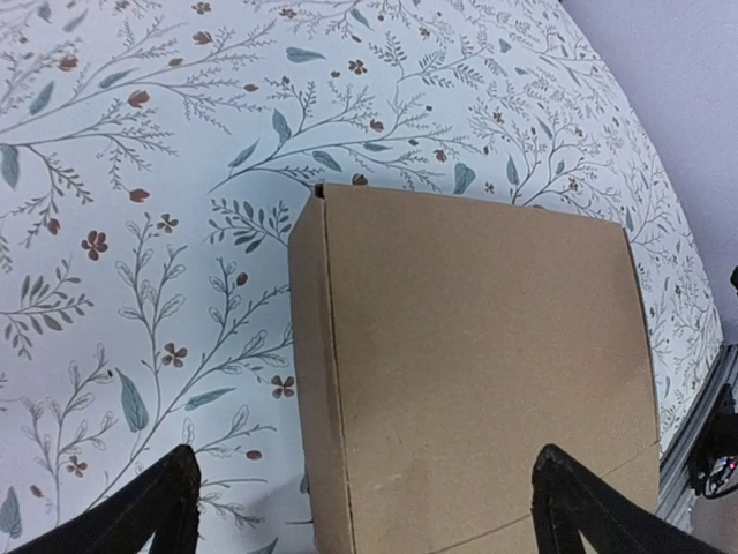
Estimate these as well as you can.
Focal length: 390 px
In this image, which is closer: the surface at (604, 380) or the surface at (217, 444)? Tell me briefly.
That's the surface at (217, 444).
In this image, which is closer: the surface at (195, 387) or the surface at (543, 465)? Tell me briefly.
That's the surface at (543, 465).
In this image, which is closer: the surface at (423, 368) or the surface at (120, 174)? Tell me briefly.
That's the surface at (423, 368).
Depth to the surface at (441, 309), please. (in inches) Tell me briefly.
I'd say 7.3 inches.
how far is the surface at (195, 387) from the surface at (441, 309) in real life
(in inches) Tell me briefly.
Estimated: 5.3 inches.
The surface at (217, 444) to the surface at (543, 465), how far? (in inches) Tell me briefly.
Close to 6.5 inches.
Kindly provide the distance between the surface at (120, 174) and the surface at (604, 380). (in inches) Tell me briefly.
Best guess: 13.2 inches.
